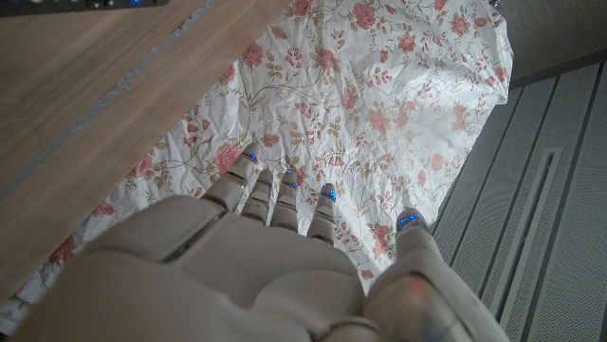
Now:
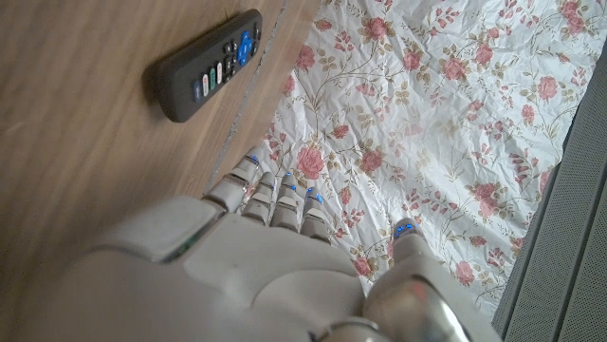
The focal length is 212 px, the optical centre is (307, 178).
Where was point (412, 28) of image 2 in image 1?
[354, 73]
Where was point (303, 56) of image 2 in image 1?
[252, 53]
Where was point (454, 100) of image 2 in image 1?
[374, 147]
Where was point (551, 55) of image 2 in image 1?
[443, 139]
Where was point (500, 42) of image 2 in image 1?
[414, 114]
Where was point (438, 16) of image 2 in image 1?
[376, 73]
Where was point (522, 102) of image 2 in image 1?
[420, 166]
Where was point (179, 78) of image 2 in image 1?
out of view
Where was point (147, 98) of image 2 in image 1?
out of view
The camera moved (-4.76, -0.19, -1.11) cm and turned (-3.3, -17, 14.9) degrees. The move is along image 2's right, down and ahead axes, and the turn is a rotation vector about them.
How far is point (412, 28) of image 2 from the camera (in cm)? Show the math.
Same point in image 1: (354, 73)
Lens distortion: small, but non-square pixels can throw off triangulation
Depth by eye ≈ 57.6 cm
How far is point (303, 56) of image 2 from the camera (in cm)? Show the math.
Same point in image 1: (252, 53)
Lens distortion: small, but non-square pixels can throw off triangulation
Depth by eye ≈ 58.0 cm
